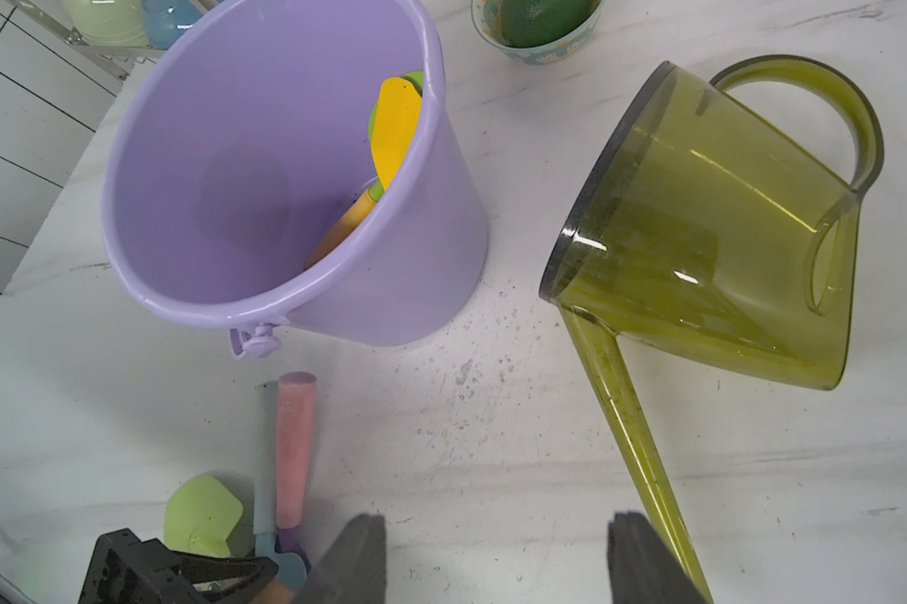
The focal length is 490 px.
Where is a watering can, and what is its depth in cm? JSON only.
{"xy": [709, 225], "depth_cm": 26.5}
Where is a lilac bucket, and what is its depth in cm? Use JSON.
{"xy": [408, 292], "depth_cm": 29.5}
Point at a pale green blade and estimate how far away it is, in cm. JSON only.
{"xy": [202, 515], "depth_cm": 37.0}
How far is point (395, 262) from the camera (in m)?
0.26
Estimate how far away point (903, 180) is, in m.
0.34
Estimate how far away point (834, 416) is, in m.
0.30
